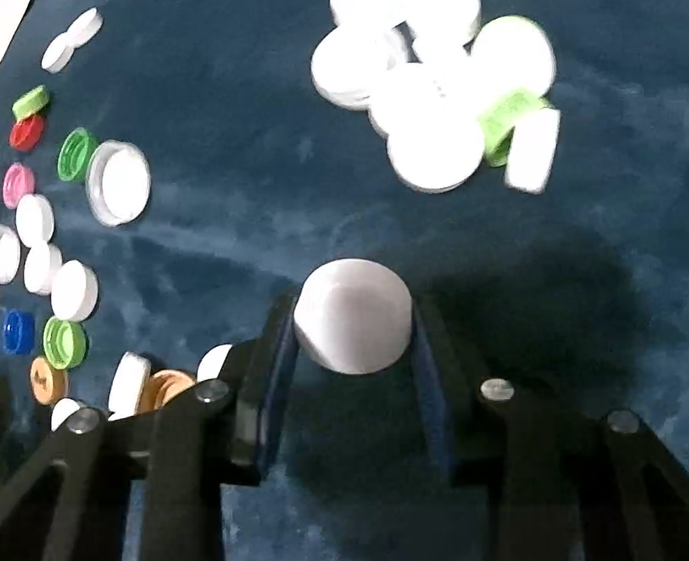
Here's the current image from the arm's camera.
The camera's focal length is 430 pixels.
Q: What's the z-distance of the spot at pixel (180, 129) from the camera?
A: Roughly 20.3 cm from the viewpoint.
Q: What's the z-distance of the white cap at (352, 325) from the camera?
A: Roughly 11.0 cm from the viewpoint.
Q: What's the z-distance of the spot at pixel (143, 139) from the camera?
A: Roughly 21.0 cm from the viewpoint.
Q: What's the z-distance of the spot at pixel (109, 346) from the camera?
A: Roughly 19.6 cm from the viewpoint.
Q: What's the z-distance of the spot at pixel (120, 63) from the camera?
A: Roughly 22.8 cm from the viewpoint.
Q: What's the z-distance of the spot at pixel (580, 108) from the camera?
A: Roughly 15.1 cm from the viewpoint.
